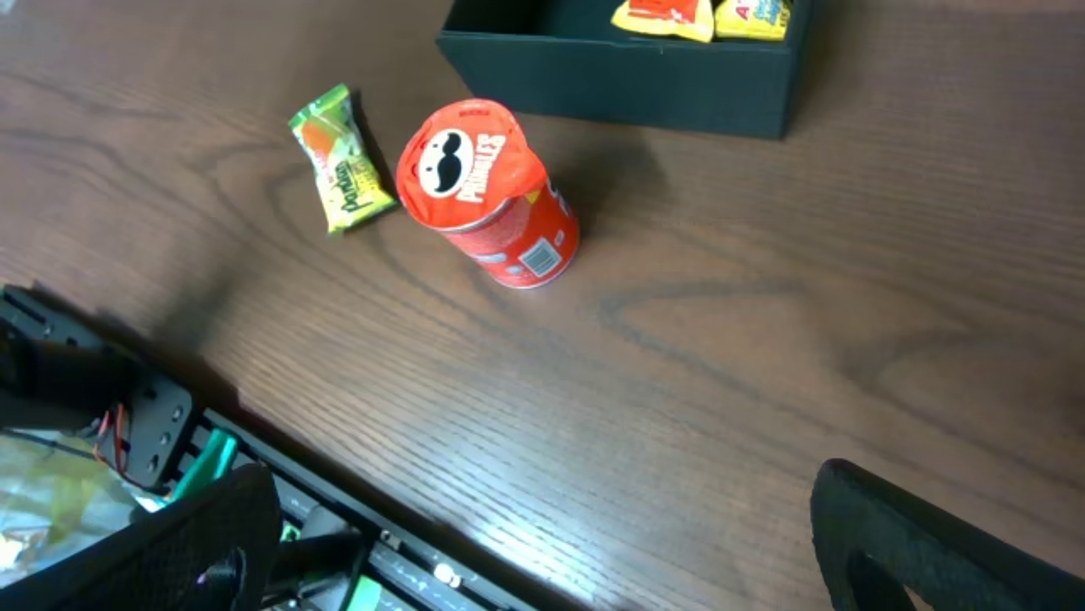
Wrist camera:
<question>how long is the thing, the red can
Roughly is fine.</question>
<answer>approx. 11cm</answer>
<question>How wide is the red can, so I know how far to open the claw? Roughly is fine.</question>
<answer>approx. 6cm</answer>
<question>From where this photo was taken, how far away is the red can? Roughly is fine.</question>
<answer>approx. 26cm</answer>
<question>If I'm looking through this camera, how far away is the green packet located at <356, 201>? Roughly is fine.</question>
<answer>approx. 39cm</answer>
